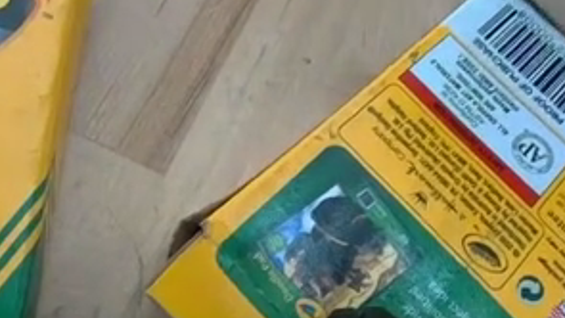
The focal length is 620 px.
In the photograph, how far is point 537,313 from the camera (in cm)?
11.3

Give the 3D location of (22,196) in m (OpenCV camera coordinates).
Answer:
(-0.040, 0.006, 0.095)

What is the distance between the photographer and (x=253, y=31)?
0.138 metres

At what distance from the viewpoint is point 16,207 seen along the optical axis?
9.5 cm

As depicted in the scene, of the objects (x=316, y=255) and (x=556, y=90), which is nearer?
(x=316, y=255)

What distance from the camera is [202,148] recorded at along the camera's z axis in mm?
122

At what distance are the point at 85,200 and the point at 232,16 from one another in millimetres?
52

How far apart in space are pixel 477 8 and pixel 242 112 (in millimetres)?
59

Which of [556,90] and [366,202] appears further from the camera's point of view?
[556,90]

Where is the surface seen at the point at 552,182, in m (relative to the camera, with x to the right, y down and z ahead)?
(0.056, 0.005, 0.127)

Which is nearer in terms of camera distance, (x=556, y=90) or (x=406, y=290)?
(x=406, y=290)

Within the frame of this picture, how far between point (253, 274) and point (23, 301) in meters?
0.036

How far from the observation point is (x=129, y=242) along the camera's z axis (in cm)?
11.0

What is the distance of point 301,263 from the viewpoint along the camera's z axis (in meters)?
0.106

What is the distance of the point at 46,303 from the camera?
0.101 metres

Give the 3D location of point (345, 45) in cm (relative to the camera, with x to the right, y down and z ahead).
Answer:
(1.5, -2.6, 14.4)

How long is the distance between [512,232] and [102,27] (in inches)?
3.55

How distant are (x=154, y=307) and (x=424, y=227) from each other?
0.051 m

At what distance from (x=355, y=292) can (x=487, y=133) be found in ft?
0.152

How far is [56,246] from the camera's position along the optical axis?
0.106m

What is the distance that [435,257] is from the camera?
0.112 metres
